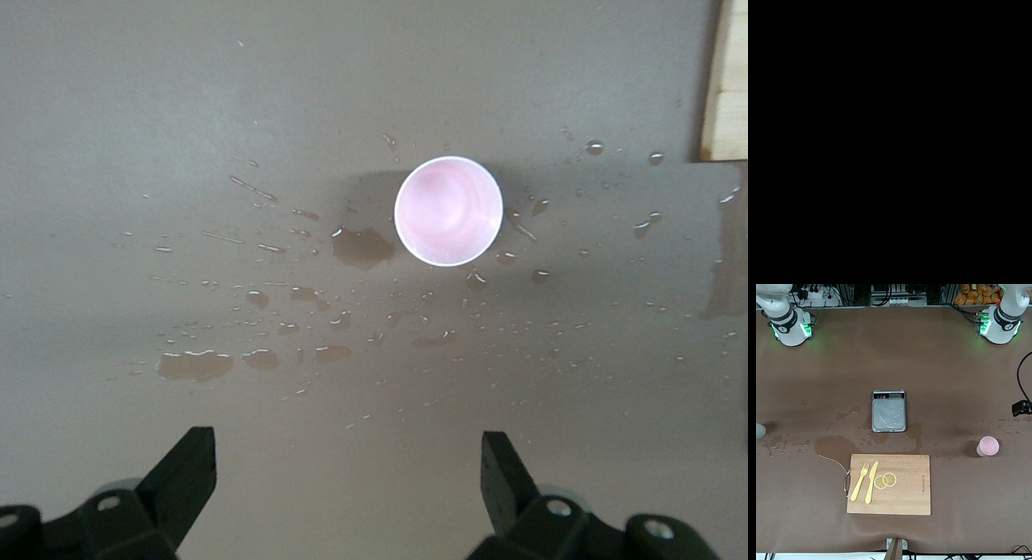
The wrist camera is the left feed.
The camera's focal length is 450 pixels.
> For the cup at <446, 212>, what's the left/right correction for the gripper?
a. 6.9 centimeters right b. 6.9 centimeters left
a
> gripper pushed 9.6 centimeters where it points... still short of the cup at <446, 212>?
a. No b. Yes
b
